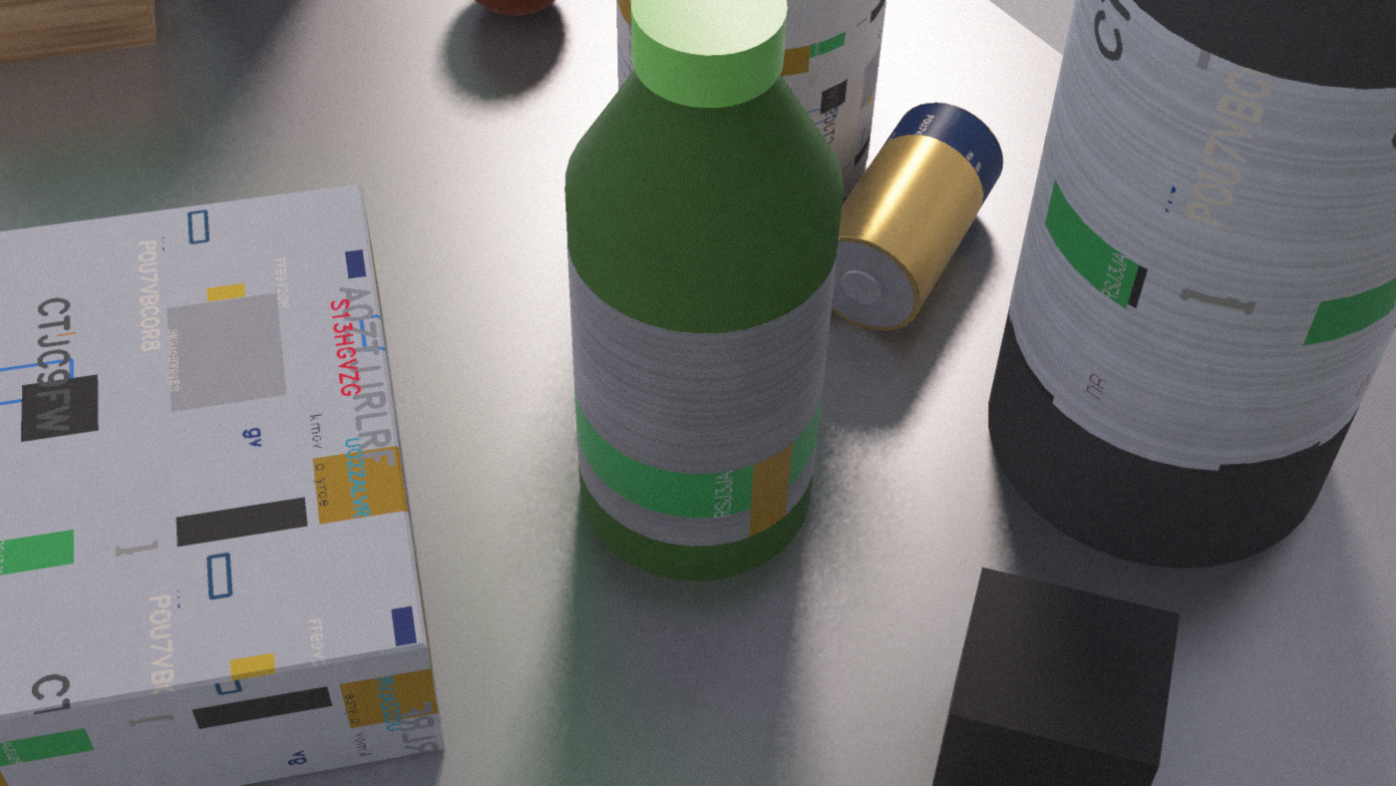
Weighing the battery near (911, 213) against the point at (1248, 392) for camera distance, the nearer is the point at (1248, 392).
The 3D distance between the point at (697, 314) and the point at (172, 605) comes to 128 millimeters.
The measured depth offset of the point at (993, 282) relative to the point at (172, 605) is 126 millimeters.
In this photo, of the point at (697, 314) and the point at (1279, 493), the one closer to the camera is the point at (697, 314).
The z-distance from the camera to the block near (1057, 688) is 386 millimeters.
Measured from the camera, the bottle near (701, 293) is 375 millimeters away.
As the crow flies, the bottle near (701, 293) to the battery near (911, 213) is 133 millimeters.
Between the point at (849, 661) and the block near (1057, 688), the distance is 67 millimeters.
